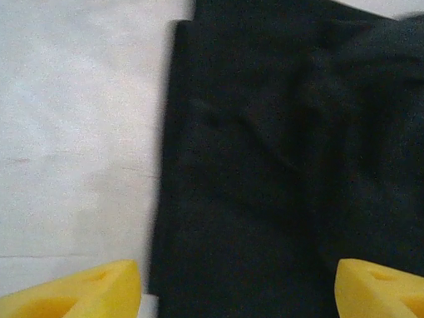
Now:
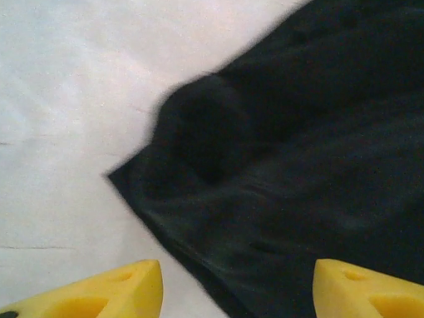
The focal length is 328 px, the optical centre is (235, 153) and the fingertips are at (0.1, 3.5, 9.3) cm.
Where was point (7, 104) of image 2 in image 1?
[31, 123]
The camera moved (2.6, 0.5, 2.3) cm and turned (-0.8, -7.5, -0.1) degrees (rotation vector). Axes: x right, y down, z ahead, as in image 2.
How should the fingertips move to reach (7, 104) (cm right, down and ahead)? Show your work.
In image 1: (31, 123)
Lens distortion: small
With the camera's turn undone = (31, 123) rotated by (0.8, 7.5, 0.1) degrees = (86, 120)
Shift in x = 86 - 7 = 79 px
Pixels from centre = 86 - 235 = -149 px
Depth = (focal length · move right - pixels from centre · move ahead) / shift = (328 · 2.6 - (-149) · 2.3) / 79 = (852.8 - (-342.7)) / 79 = 1195.5 / 79 = 15.1 cm
Right of the camera = (x - centre x) · depth / focal length = (7 - 235) · 15.1 / 328 = -10.5 cm
Down from the camera = (y - centre y) · depth / focal length = (104 - 153) · 15.1 / 328 = -2.3 cm
From the fingertips = (right, down, depth) - fingertips = (-10.5, -2.3, 15.1) - (0.1, 3.5, 9.3) = (-10.6, -5.8, 5.8) cm
Between the fingers? no
